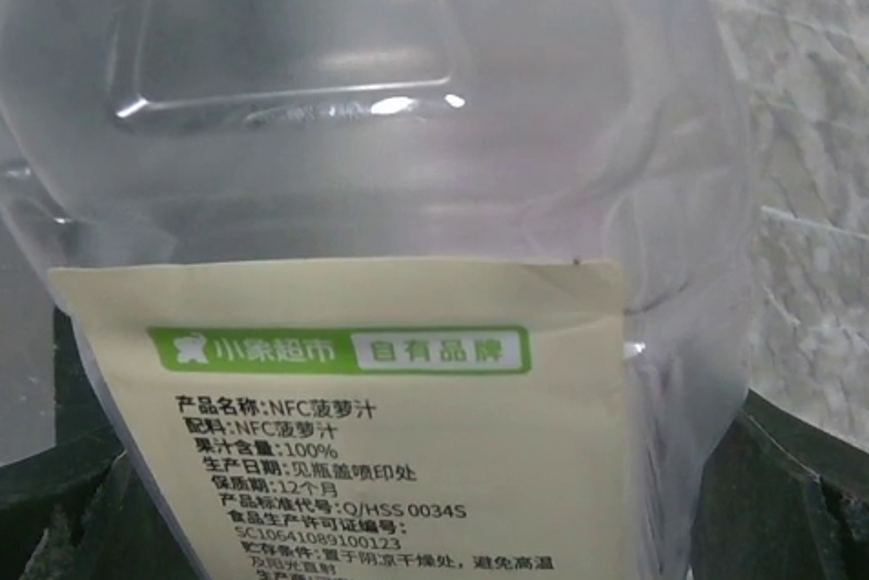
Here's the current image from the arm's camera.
Which way does the yellow-green label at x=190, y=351 need to move, left or right, to be horizontally centred in the photo?
Answer:
Right
To put the bottle at the yellow-green label, which way in the frame must it move? Answer with up or down.
Answer:
Down
What is the depth of the bottle relative to the yellow-green label, as seen from the camera: farther or closer?
Answer:
Farther
